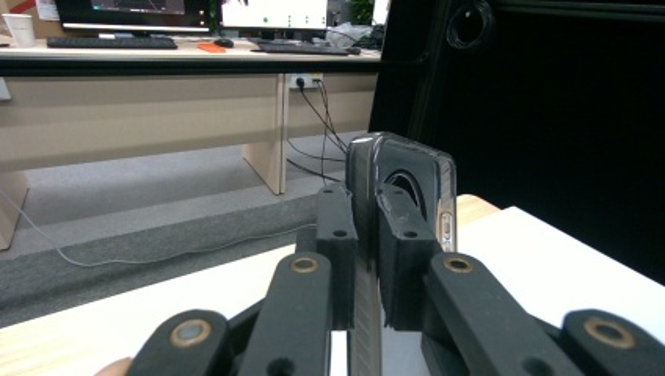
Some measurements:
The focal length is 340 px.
[request] I'm trying to tell which is farther from the camera, the spot at pixel 101,325 or the spot at pixel 167,190.
[reply] the spot at pixel 167,190
[request] Measure how far the spot at pixel 52,331 and the spot at pixel 87,226 are from each other.
[reply] ~1.4 metres
[request] At what distance from the camera does the spot at pixel 52,331 appear?
[reply] ~0.4 metres
